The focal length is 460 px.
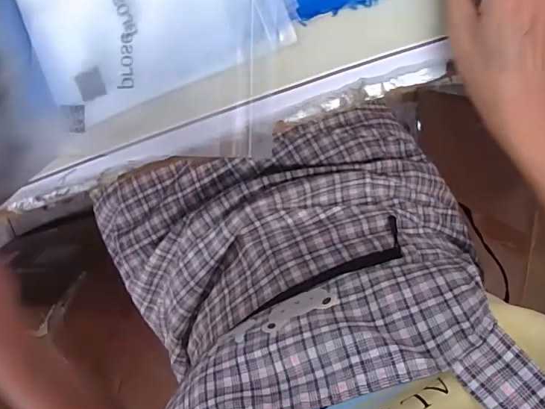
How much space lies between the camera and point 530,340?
235mm

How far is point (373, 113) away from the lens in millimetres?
498

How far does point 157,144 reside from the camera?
32.7 cm

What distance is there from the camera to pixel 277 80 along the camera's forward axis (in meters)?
0.317
